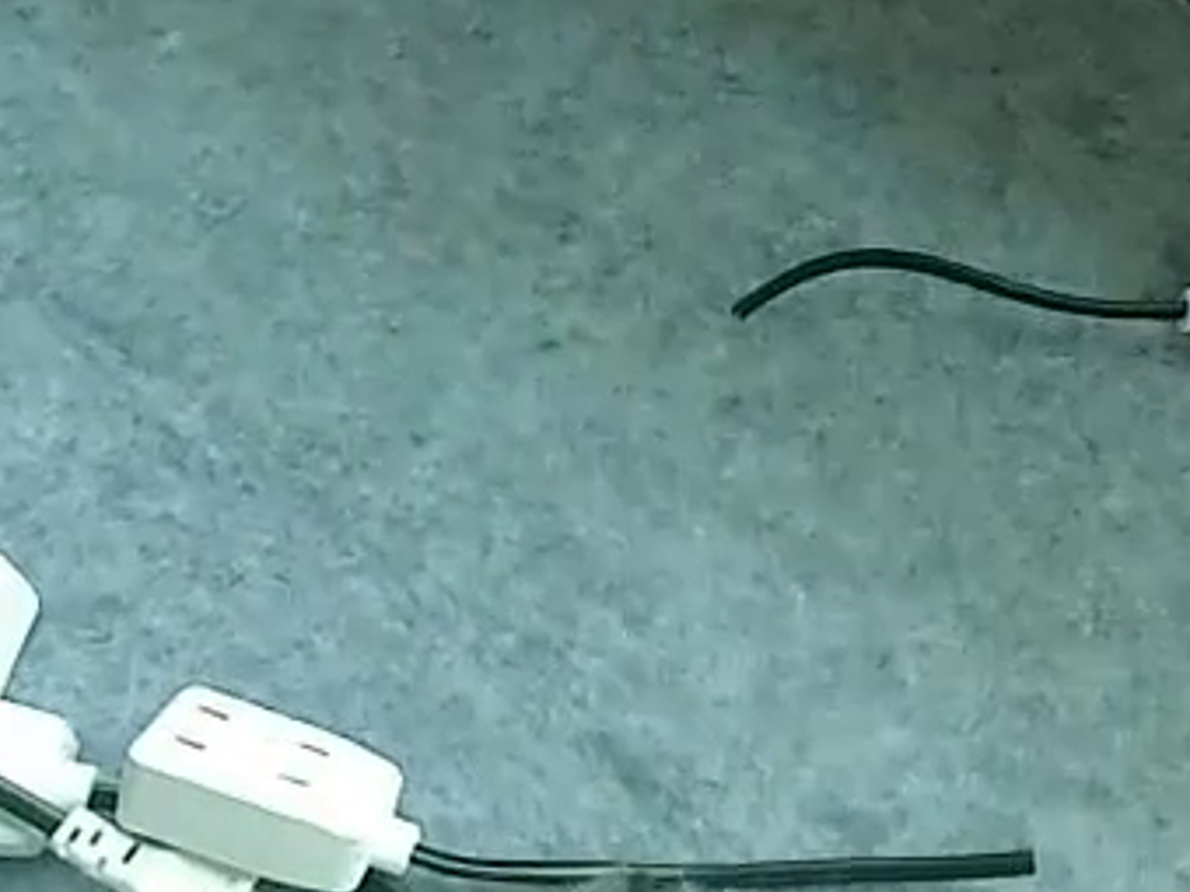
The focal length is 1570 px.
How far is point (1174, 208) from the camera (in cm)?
42.8
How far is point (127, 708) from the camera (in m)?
0.33
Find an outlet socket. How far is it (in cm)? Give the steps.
Location: (260, 788)
Edge pixels: (130, 745), (412, 850)
Size in pixels = √((412 − 130)² + (850 − 745)²) = 301 px
Real size ≈ 5.5 cm
Distance from the camera = focal length × real size / size in pixels = 1570 × 5.5 / 301 = 28.7 cm
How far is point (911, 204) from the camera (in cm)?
41.6
